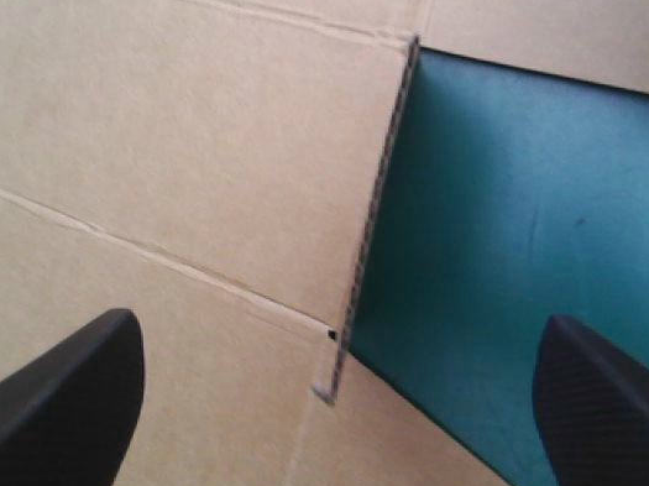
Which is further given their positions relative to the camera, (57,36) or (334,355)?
(57,36)

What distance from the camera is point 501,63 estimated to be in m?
0.193

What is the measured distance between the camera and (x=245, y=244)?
0.232m

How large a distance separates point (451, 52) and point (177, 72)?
111 mm

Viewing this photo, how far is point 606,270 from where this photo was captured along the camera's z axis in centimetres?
18.3

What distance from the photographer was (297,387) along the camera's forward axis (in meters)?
0.224

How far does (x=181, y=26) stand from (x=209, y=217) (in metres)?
0.078

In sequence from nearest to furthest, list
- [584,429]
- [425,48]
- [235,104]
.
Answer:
[584,429], [425,48], [235,104]

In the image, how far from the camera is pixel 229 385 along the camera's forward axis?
23.6cm

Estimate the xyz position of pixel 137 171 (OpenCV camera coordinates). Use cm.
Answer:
(-7.7, -3.0, 25.2)

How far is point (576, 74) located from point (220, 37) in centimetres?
13.2

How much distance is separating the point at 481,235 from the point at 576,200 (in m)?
0.031

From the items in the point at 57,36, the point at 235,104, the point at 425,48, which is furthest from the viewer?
the point at 57,36

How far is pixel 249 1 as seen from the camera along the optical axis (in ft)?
0.753

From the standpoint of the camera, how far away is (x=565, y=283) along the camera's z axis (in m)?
0.188

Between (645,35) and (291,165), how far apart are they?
12.2 centimetres

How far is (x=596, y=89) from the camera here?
0.598 feet

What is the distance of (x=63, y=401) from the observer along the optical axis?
9.3cm

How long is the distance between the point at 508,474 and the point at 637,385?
0.115 metres

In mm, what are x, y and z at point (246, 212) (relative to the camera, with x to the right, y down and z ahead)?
(-30, -12, 232)

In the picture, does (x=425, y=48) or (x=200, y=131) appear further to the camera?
(x=200, y=131)

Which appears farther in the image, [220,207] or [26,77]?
[26,77]

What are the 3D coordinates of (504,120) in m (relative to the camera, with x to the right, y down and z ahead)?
(0.058, -0.039, 0.194)
